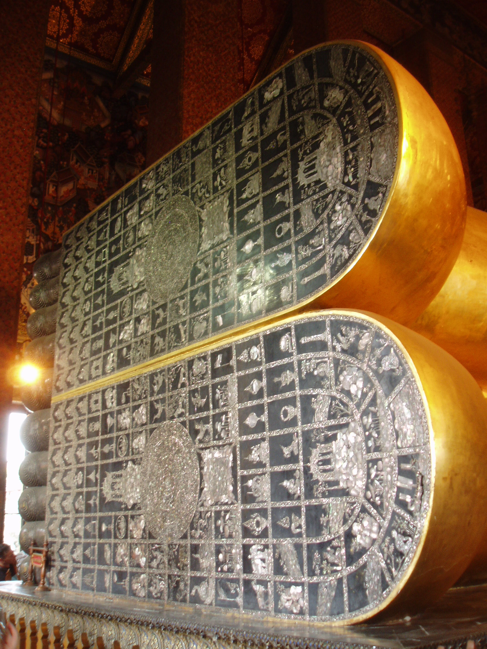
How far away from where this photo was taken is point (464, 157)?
7.14 metres

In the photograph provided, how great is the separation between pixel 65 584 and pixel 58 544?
29 cm

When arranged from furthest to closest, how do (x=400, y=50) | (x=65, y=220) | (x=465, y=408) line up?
(x=65, y=220), (x=400, y=50), (x=465, y=408)

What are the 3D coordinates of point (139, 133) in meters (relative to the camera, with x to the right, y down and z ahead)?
(-1.85, -3.40, 10.20)

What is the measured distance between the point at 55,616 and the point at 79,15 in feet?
26.2

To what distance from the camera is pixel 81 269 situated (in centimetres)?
455

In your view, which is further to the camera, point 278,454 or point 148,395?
point 148,395

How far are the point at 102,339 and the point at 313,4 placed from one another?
15.4 ft

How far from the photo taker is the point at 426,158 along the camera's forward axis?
2236mm

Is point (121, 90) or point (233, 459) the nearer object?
point (233, 459)

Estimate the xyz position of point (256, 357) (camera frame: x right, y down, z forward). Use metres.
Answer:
(0.06, 0.15, 2.63)

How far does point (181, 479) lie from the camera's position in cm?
292

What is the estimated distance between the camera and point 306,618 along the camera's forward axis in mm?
2100

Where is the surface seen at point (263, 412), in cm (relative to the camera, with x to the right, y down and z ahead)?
(9, 39, 252)

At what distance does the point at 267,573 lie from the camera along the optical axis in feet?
7.62

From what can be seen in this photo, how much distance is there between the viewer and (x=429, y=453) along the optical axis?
1825 mm

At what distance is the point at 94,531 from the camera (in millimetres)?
3619

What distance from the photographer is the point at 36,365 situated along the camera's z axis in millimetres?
4965

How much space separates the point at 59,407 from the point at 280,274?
2498 millimetres

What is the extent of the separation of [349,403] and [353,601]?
0.68 m

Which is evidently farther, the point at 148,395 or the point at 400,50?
the point at 400,50

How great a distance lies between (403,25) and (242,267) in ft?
21.1

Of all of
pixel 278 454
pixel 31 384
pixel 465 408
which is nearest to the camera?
pixel 465 408
